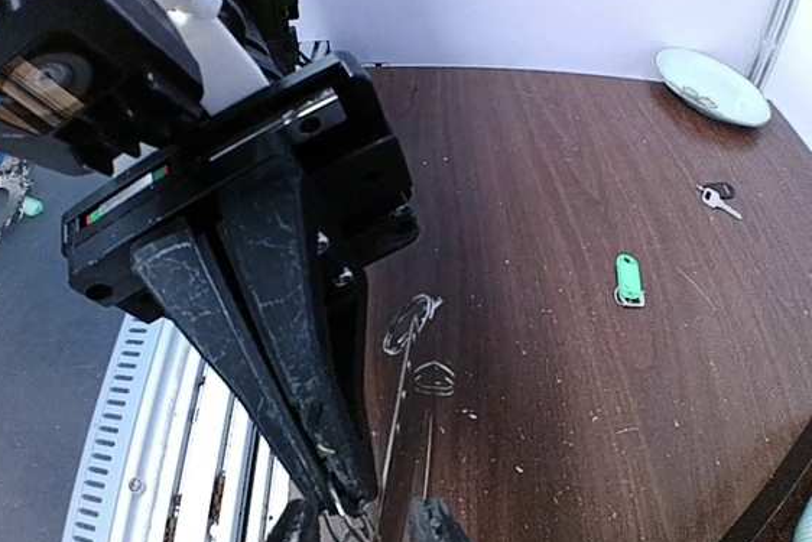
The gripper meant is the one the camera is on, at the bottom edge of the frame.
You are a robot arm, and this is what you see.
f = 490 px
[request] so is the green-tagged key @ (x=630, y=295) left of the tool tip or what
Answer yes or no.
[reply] No.
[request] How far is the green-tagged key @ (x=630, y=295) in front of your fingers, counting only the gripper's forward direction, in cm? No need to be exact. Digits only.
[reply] 27
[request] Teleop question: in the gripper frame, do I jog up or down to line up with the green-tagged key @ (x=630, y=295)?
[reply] down
